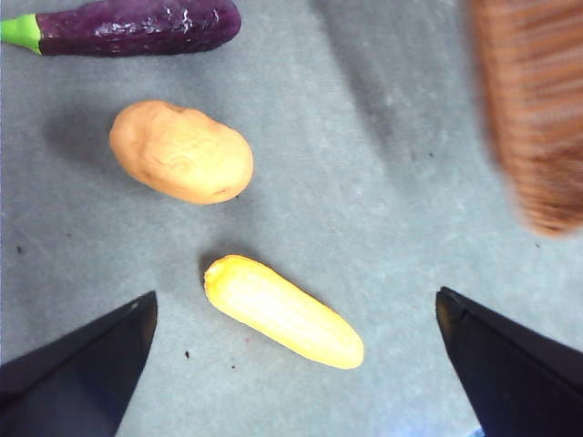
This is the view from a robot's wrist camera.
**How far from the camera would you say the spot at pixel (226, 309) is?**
Maybe 0.279 meters.

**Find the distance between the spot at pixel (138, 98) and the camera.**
Its depth is about 0.317 meters.

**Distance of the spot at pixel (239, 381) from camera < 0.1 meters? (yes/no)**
no

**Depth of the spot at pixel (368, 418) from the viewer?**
Its depth is about 0.333 meters.

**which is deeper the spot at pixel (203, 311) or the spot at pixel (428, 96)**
The spot at pixel (428, 96), I'd say.

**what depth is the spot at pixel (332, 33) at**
Maybe 0.412 meters.

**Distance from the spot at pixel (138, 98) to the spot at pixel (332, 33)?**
roughly 0.204 meters

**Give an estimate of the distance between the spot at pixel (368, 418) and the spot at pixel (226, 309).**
roughly 0.154 meters

